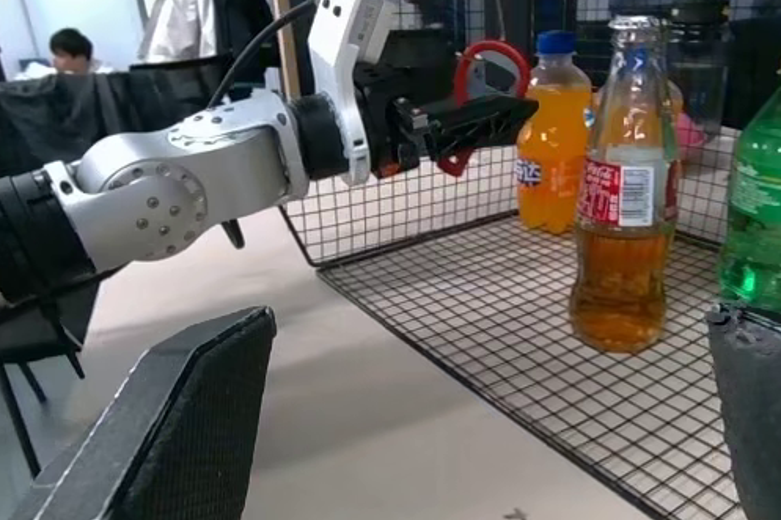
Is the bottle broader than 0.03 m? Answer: yes
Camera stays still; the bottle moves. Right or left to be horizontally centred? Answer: left
